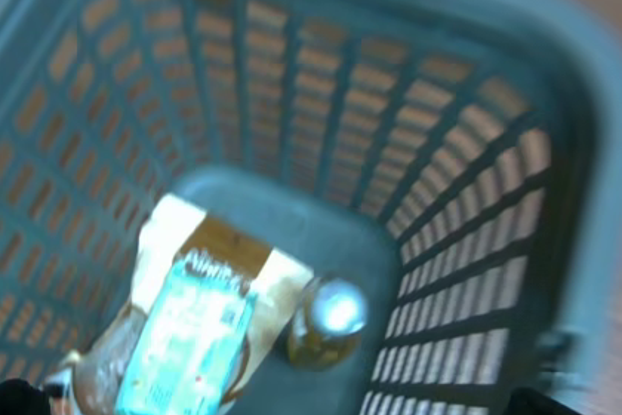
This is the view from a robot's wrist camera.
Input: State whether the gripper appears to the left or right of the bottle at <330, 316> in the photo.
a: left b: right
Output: a
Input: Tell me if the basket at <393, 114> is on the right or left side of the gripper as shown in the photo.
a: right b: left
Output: a
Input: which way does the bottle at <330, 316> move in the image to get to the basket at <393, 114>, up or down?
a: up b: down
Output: a
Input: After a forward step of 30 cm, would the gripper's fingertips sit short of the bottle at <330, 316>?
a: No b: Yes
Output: a
